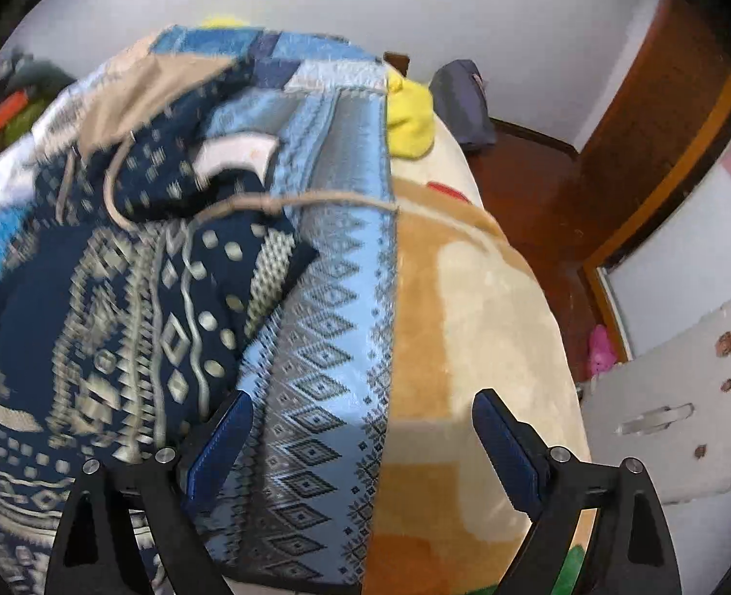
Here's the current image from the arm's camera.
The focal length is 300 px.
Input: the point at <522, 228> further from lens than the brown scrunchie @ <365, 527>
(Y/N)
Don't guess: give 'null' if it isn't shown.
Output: null
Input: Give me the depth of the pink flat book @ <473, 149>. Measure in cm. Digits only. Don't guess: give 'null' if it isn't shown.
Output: null
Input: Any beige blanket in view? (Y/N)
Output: Y.
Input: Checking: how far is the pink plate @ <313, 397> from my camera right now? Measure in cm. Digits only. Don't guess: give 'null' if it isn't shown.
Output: null
